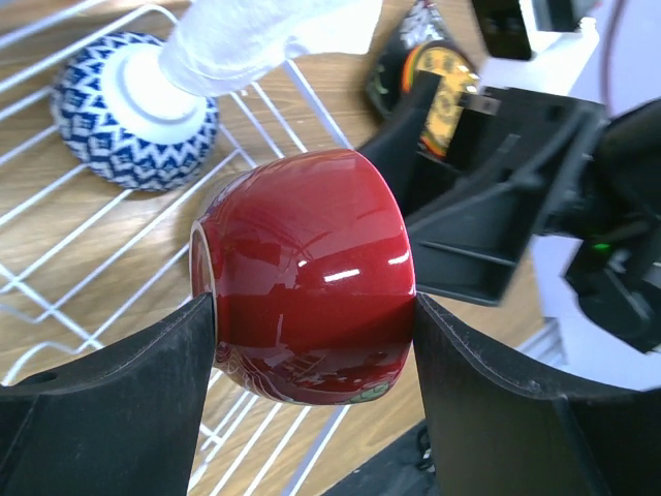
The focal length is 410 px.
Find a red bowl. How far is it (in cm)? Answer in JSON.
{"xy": [310, 274], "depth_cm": 13.2}
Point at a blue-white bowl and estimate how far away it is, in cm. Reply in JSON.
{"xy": [124, 124], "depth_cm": 26.0}
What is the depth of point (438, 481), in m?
0.113
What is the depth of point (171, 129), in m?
0.273
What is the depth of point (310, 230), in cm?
13.5
